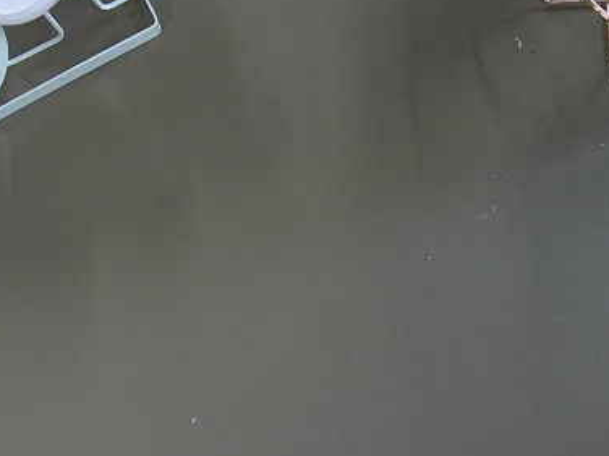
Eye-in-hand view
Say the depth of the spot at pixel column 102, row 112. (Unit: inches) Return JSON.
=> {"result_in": 18.5}
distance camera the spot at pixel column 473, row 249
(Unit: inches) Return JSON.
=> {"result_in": 18.3}
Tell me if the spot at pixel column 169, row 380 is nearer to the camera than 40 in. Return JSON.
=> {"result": true}
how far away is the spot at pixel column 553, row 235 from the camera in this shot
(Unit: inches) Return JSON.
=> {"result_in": 18.4}
